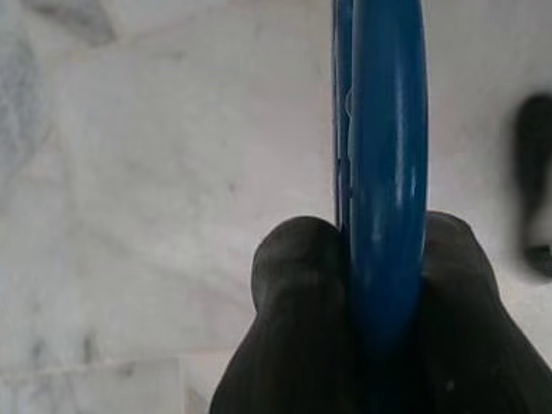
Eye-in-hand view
What's the depth of the pale marble floor near column 77, row 166 in this frame (m)? -> Close to 0.696 m.
What's the depth of the spot at pixel column 444, row 162 in this frame (m)? -> Close to 0.594 m.
What's the depth of the spot at pixel column 392, row 180 in this frame (m)? -> Close to 0.064 m.
What's the depth of the spot at pixel column 263, row 2 in this frame (m)? -> Close to 0.605 m.
What's the depth of the spot at pixel column 473, row 268 in this frame (m)? -> Close to 0.072 m.
